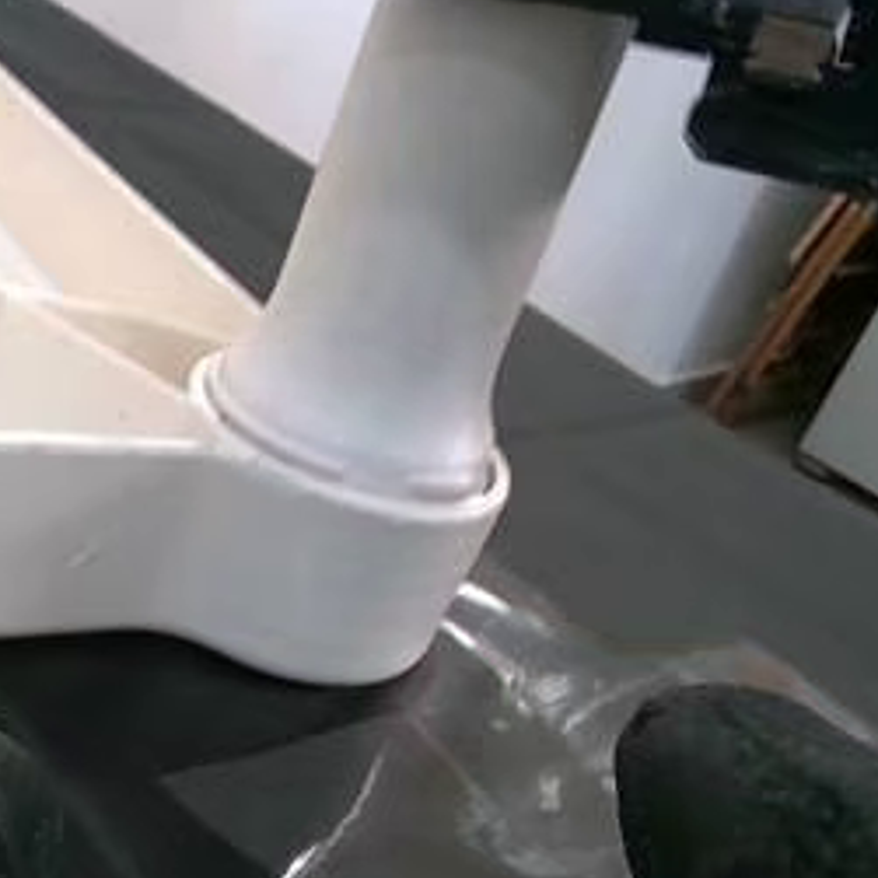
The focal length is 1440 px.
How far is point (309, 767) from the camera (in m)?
0.23
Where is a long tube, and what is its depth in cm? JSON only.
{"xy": [358, 379], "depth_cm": 22.9}
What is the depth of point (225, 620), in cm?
24.0
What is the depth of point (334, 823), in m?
0.22
